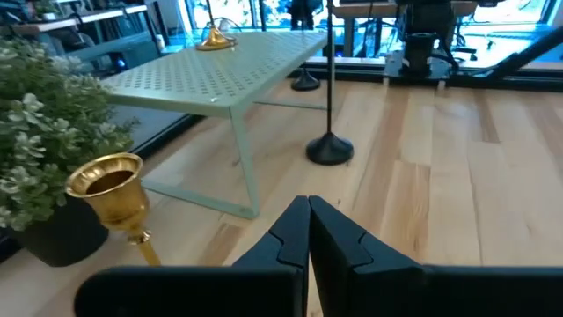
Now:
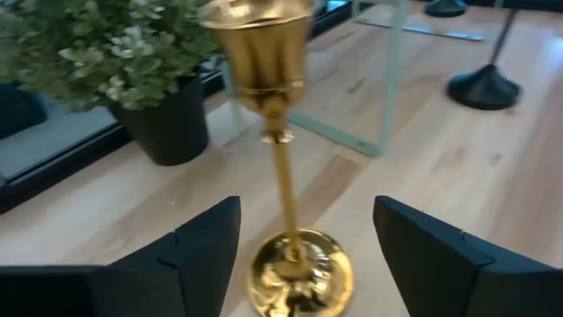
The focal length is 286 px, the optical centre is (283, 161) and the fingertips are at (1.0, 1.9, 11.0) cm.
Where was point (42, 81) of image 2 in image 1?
out of view
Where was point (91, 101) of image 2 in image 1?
out of view
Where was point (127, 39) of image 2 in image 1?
[13, 177]
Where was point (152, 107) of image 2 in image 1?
[42, 221]
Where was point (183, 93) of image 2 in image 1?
[72, 204]
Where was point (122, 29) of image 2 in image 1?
[8, 171]
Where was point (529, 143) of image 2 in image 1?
[359, 188]
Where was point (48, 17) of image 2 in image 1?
out of view
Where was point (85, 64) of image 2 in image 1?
out of view
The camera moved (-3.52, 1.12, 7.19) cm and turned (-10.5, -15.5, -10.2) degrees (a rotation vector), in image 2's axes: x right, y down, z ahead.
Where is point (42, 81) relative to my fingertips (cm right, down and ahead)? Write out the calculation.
Same point in image 1: out of view, so can't triangulate
Depth ≈ 16.7 cm
Right of the camera ≈ -14.3 cm
Down from the camera ≈ -4.7 cm
From the fingertips = (right, down, depth) - fingertips = (-14.3, -4.7, 16.7) - (1.0, 1.9, 11.0) = (-15.3, -6.6, 5.7) cm
If I closed now, would that point be between the fingertips? no
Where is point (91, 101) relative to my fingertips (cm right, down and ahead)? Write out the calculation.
Same point in image 1: out of view, so can't triangulate
Depth ≈ 18.4 cm
Right of the camera ≈ -12.6 cm
Down from the camera ≈ -3.9 cm
From the fingertips = (right, down, depth) - fingertips = (-12.6, -3.9, 18.4) - (1.0, 1.9, 11.0) = (-13.6, -5.8, 7.4) cm
If I closed now, would that point be between the fingertips? no
